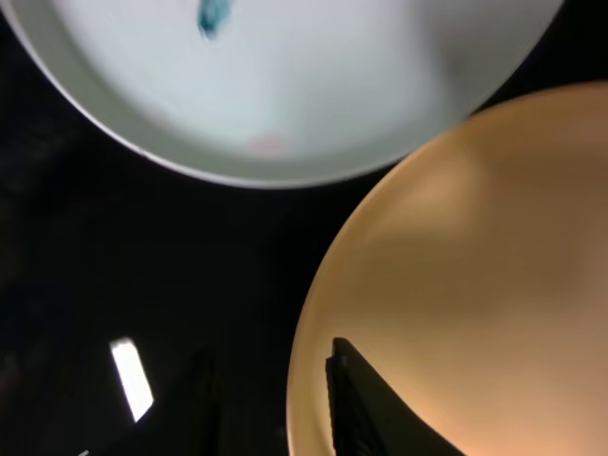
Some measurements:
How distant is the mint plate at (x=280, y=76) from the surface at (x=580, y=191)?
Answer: I'd say 10.4 cm.
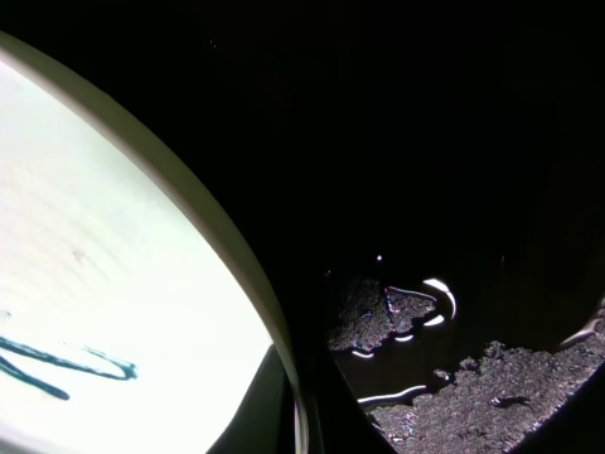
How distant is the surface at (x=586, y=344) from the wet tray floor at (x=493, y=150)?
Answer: I'd say 4.9 cm.
